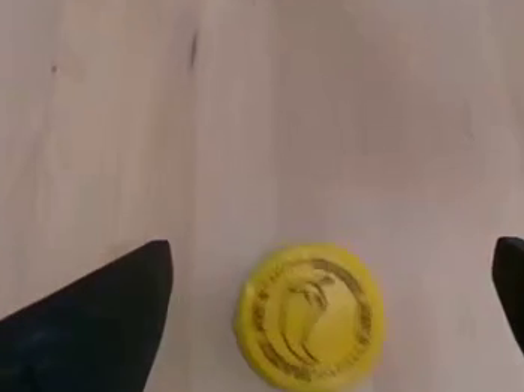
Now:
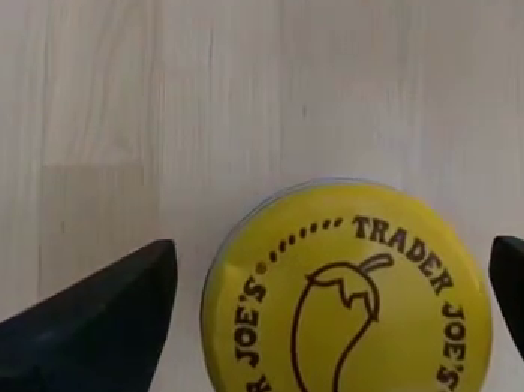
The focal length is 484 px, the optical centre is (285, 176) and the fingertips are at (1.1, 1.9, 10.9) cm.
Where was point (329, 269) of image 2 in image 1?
[300, 284]
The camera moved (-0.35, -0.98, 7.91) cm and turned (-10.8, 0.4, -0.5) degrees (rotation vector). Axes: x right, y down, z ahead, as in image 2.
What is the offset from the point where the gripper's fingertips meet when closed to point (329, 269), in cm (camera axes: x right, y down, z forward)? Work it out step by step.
Same point in image 1: (300, 284)
Lens distortion: small
Without the rotation = (300, 284) rotated by (10.8, -0.4, 0.5) degrees = (296, 191)
Parallax in y = 191 - 269 = -78 px
Pixels from centre = 191 - 176 = 15 px
Depth = (focal length * move down - pixels from centre * move ahead) / parallax = (484 * (-0.98) - 15 * 7.91) / (-78) = (-474.32 - 118.65) / (-78) = -592.97 / (-78) = 7.6 cm
Right of the camera = (x - centre x) * depth / focal length = (329 - 285) * 7.6 / 484 = 0.7 cm
Down from the camera = (y - centre y) * depth / focal length = (269 - 176) * 7.6 / 484 = 1.5 cm
Offset = (right, down, depth) - fingertips = (0.7, 1.5, 7.6) - (1.1, 1.9, 10.9) = (-0.4, -0.4, -3.3) cm
Would closing now pinch that exact spot? maybe
